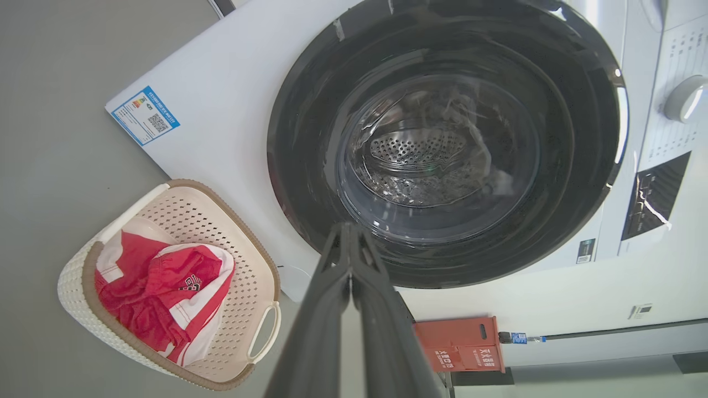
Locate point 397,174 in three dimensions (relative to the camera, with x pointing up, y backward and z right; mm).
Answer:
(63, -471, 75)

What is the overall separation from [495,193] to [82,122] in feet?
2.236

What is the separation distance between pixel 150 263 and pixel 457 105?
1.668 feet

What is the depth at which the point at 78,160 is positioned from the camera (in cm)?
39.2

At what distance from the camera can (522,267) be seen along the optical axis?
47.8 cm

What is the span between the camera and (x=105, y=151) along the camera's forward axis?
43.1 cm

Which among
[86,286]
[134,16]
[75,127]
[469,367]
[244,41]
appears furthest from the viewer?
[469,367]

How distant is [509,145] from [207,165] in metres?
0.486

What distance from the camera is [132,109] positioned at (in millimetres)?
415

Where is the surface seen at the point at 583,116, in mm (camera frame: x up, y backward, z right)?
(114, -316, 279)

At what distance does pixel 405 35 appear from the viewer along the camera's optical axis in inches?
11.30

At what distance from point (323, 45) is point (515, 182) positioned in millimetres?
342

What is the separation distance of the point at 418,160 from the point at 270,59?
0.264 metres

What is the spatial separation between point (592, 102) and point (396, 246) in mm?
359

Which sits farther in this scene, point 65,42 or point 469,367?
point 469,367

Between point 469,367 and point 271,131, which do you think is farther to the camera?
point 469,367

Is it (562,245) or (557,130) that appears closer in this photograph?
(557,130)

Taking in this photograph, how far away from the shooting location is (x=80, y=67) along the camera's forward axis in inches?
16.49

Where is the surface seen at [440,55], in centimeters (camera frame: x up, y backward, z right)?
(18.1, -31.0, 10.0)

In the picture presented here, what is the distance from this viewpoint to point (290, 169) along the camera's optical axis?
0.418 metres

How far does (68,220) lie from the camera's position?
0.366m

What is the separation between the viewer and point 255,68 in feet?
1.161

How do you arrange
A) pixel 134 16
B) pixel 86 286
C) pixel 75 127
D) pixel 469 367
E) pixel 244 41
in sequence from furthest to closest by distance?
pixel 469 367 > pixel 134 16 > pixel 75 127 > pixel 244 41 > pixel 86 286
